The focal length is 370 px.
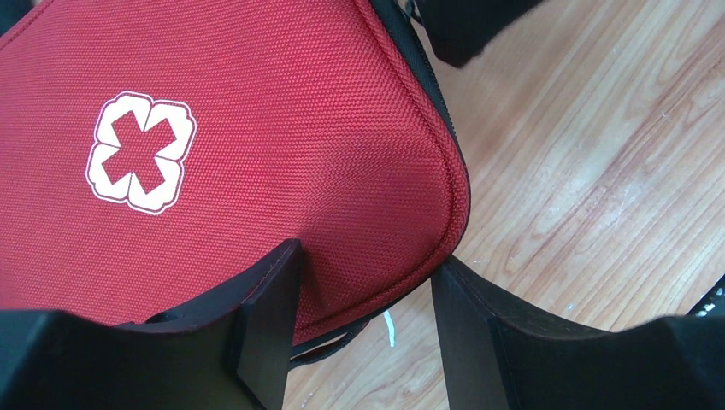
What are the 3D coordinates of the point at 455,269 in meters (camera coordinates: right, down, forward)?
(0.027, 0.019, 0.116)

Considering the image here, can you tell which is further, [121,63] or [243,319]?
[121,63]

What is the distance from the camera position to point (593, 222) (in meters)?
0.188

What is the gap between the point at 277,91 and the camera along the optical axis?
0.480 feet

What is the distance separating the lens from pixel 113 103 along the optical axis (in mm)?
174

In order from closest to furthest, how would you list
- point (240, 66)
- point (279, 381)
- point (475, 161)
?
1. point (279, 381)
2. point (240, 66)
3. point (475, 161)

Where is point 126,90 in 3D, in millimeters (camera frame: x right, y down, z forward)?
(-113, -55, 171)

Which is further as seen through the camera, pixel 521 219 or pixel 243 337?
pixel 521 219

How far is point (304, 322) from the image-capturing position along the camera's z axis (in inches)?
5.46

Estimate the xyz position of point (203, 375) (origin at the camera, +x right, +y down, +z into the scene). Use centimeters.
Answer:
(-2.8, 2.8, 6.1)

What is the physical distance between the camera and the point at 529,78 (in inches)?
7.92

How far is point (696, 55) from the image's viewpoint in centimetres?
17.7

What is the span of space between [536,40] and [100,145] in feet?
0.762

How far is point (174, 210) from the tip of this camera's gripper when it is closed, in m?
0.089

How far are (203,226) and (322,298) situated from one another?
0.212 ft

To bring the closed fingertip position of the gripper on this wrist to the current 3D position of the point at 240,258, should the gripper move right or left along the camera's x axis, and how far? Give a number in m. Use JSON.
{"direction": "left", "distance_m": 0.053}

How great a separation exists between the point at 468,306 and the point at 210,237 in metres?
0.115

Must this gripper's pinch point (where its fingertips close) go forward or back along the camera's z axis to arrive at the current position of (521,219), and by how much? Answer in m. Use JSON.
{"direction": "forward", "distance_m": 0.050}

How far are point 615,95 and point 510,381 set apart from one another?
18.2 cm

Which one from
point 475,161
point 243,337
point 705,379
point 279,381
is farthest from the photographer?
point 475,161

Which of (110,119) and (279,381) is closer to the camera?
(279,381)

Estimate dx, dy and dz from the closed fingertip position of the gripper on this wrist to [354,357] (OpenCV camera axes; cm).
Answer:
(-0.8, 7.3, 7.7)

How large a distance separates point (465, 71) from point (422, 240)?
132 mm

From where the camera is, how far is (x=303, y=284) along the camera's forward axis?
0.463 ft

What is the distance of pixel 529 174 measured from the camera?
199 mm

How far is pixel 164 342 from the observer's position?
0.161 feet

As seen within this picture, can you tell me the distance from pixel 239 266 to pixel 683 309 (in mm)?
207
